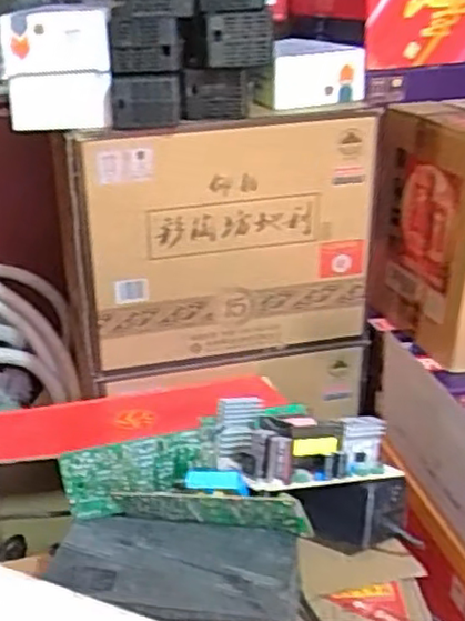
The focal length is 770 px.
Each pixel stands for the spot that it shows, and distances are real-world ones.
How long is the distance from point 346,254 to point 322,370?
17.0 cm

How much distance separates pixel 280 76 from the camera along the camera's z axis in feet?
3.202

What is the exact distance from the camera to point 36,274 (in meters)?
1.337

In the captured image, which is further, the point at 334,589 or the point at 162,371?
the point at 162,371

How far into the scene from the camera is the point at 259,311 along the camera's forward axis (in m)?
1.018

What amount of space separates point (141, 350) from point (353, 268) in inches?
11.87

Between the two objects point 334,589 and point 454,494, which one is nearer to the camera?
point 334,589

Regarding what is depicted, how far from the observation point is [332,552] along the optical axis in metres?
0.706

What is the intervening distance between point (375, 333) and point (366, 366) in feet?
0.163

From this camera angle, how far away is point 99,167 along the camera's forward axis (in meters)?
0.897

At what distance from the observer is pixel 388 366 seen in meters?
0.928

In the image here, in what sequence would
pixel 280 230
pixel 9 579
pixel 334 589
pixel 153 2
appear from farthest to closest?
pixel 280 230 > pixel 153 2 > pixel 334 589 > pixel 9 579

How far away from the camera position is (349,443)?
2.267 feet

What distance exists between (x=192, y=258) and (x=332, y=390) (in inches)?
11.52

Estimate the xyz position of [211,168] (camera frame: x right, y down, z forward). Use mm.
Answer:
(-27, -171, 930)

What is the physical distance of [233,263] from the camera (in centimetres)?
99.0

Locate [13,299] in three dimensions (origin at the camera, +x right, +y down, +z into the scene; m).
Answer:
(-0.377, -0.019, 1.290)

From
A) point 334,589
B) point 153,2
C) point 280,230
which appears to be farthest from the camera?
point 280,230

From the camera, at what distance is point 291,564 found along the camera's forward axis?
0.585 m

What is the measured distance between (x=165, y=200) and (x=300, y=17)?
1.425ft

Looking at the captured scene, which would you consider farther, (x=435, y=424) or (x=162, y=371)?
(x=162, y=371)

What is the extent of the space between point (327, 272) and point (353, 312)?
7.3 centimetres

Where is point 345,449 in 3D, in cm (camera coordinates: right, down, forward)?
(9.9, 12.3, 68.7)
